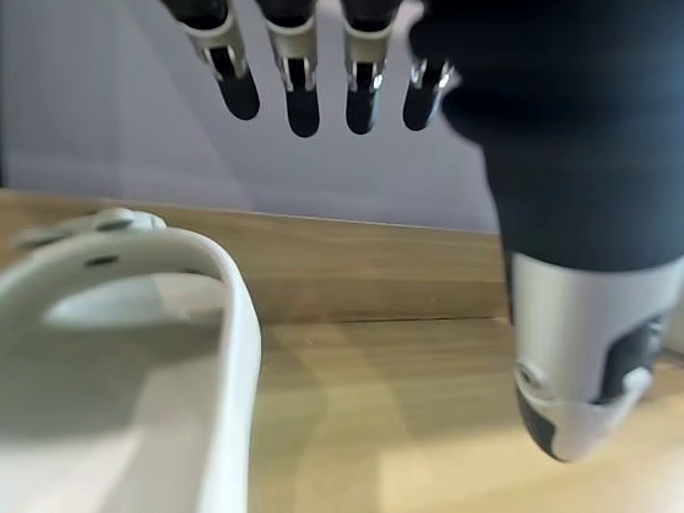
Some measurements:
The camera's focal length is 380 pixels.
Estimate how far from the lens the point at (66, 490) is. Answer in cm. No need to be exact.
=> 12 cm
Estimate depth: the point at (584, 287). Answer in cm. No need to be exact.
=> 6 cm
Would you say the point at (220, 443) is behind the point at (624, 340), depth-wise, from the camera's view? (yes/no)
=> yes
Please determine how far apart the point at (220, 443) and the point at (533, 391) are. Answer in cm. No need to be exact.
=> 8 cm
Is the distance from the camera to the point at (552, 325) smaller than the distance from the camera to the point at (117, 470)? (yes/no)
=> yes
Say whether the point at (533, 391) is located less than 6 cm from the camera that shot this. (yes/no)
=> no
